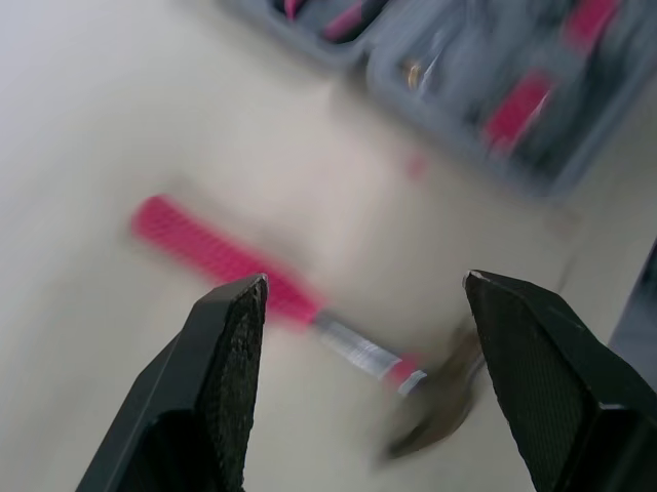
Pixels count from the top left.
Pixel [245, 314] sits 8 cm from the camera.
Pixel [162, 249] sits 20 cm from the camera.
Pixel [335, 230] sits 20 cm from the camera.
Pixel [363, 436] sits 17 cm from the camera.
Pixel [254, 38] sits 23 cm from the camera.
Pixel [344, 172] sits 21 cm from the camera.
